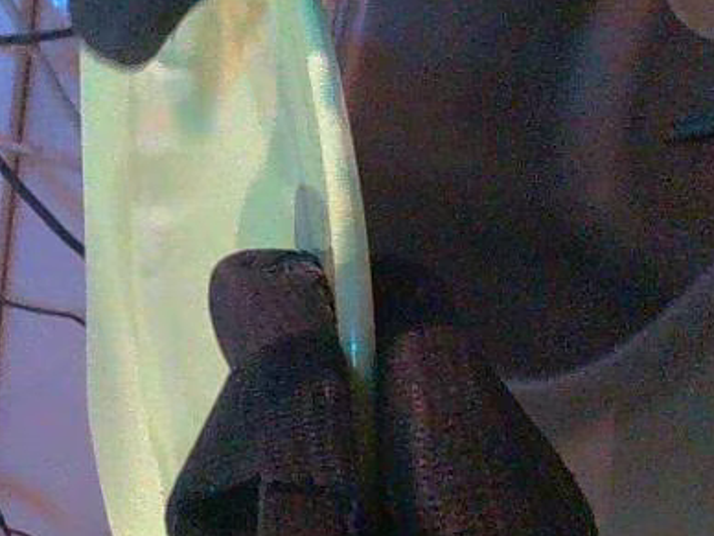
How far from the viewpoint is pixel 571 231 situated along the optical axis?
419mm

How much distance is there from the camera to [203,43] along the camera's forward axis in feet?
0.548

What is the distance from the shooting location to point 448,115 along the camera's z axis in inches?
17.82

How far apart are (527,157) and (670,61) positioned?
9.2 centimetres

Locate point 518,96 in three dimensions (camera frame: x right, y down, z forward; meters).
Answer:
(0.098, -0.105, 0.461)

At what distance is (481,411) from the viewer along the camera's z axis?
68 millimetres

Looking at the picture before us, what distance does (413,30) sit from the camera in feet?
1.480

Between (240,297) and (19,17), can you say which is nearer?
(240,297)

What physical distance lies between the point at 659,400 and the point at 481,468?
0.098m

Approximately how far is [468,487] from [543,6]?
1.460 feet

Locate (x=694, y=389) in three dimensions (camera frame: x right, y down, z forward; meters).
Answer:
(0.061, 0.022, 0.141)

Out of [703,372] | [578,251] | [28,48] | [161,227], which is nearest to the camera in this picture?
[703,372]

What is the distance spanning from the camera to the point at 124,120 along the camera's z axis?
0.216m

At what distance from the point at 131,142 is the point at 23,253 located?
1.135ft

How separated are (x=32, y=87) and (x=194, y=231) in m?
0.365

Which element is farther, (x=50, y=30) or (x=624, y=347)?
(x=50, y=30)

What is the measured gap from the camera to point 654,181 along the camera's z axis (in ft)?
1.368

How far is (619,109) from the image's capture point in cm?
44.4

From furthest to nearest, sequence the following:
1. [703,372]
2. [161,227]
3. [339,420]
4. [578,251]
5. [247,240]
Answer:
1. [578,251]
2. [161,227]
3. [247,240]
4. [703,372]
5. [339,420]

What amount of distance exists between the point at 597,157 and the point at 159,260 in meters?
0.311

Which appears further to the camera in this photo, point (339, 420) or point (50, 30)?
point (50, 30)

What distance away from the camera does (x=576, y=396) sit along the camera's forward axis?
17.3 cm

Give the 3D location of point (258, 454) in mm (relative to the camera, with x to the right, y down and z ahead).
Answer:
(-9, 16, 64)
